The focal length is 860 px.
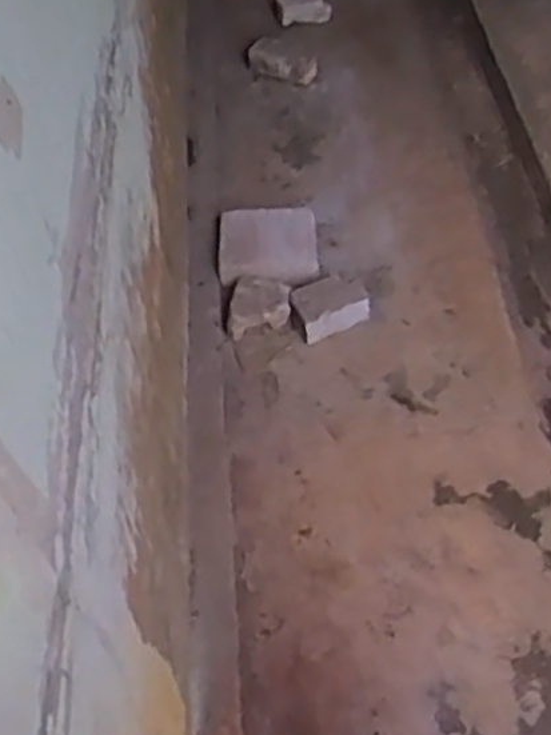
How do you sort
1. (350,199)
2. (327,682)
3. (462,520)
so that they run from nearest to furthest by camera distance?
(327,682), (462,520), (350,199)

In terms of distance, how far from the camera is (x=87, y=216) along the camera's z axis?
1.050 m

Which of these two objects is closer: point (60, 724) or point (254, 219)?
point (60, 724)

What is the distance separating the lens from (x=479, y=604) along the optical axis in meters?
1.516

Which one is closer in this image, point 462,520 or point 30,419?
point 30,419

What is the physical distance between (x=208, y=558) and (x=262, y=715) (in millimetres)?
298

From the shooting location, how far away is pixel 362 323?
6.245 ft

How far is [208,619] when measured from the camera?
60.51 inches

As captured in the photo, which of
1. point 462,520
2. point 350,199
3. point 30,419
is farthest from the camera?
point 350,199

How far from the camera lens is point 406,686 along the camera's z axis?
145.2 centimetres

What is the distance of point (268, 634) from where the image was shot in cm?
152.5

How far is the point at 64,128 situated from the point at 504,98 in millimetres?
1770

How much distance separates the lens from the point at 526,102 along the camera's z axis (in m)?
2.377

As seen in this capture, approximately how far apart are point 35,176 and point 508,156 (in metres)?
1.754

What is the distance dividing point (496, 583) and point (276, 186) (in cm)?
118.0

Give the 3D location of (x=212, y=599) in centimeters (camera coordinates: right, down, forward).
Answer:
(-11.4, 41.8, 155.8)

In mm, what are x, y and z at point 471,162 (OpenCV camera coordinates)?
(518, -544, 2289)

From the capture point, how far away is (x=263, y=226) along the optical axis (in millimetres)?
2005

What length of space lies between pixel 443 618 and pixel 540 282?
89.2 cm

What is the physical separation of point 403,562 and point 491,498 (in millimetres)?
221

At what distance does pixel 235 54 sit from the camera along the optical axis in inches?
99.10

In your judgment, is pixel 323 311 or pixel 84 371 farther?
pixel 323 311

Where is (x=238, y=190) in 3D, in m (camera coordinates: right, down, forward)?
(-0.100, -0.469, 2.273)
